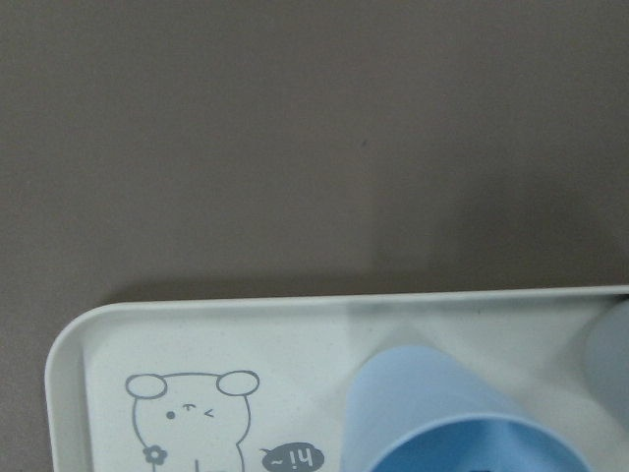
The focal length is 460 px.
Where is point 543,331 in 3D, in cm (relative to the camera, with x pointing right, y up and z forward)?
(10.4, -4.3, 20.8)

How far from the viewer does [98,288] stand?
203 millimetres

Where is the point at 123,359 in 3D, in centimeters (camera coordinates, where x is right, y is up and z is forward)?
(-8.5, -5.4, 20.4)

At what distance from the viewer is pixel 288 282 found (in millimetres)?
205

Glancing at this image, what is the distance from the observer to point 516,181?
0.202m

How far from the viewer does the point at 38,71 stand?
0.192 m

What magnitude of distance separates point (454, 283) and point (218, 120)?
0.127m

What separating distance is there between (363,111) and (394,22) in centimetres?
3.9

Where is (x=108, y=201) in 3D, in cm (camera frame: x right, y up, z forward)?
(-9.0, 1.6, 19.9)

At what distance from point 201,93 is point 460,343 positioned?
0.521ft

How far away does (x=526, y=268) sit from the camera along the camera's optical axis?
0.207 m

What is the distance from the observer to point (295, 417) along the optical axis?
0.687 feet

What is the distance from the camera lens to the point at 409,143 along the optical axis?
0.654ft

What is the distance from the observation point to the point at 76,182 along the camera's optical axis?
0.648 ft

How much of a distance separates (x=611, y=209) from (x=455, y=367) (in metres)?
0.101

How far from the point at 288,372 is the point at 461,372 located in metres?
0.075

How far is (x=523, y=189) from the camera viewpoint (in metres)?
0.203

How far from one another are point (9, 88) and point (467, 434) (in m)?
0.246
